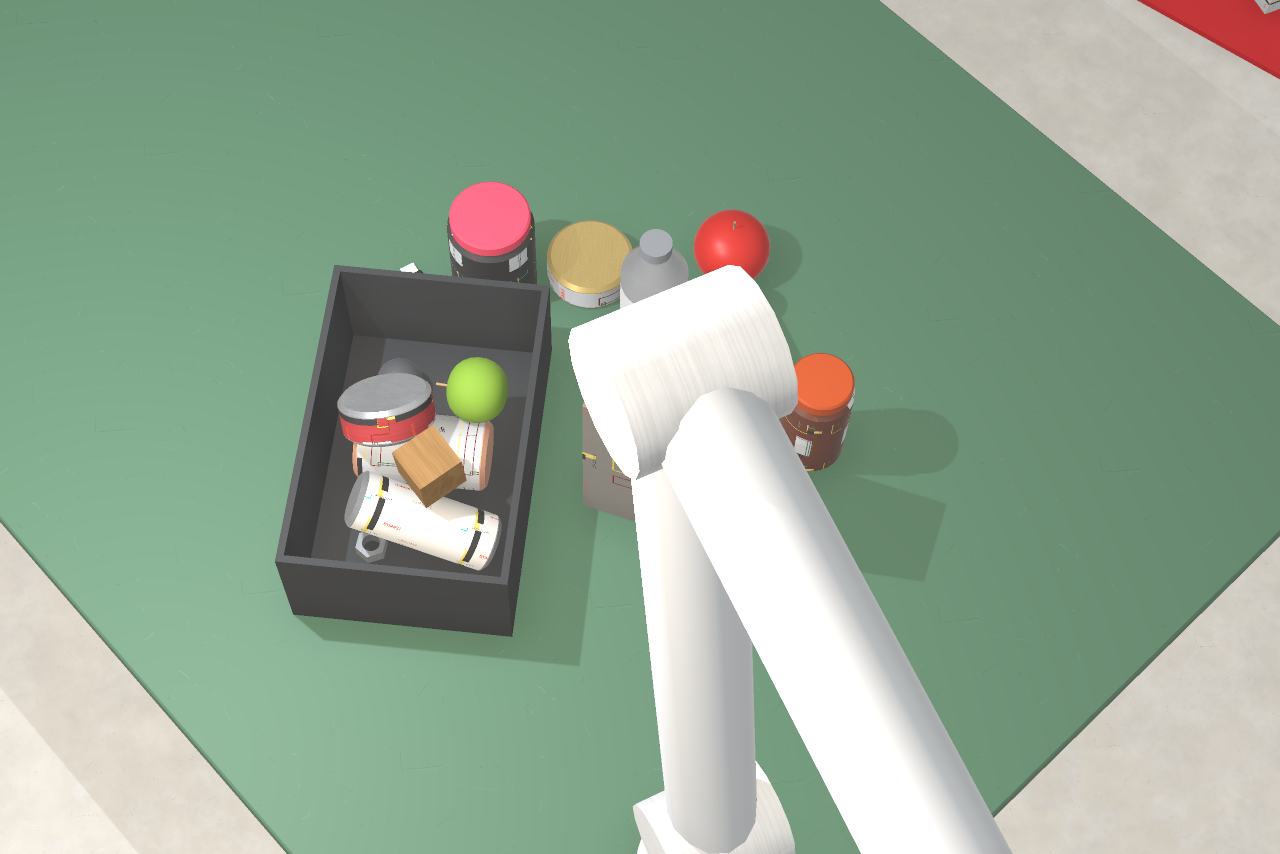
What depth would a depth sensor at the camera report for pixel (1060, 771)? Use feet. 8.1
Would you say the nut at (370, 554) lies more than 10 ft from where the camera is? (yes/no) no
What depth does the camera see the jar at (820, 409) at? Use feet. 5.9
